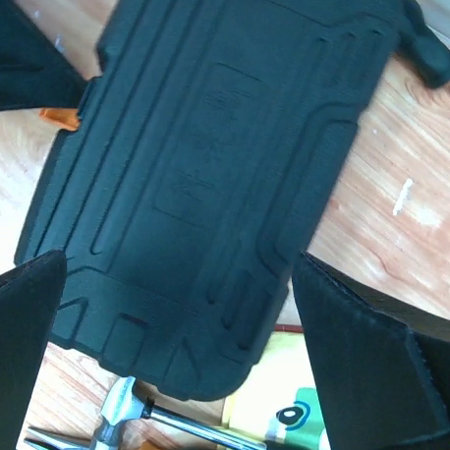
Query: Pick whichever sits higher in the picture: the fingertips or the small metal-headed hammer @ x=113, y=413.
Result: The fingertips
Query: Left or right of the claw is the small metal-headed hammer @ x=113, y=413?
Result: Left
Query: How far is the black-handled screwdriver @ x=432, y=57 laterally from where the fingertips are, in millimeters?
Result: 155 mm to the right
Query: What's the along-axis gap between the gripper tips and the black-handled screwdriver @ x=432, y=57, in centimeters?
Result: About 14.3 cm
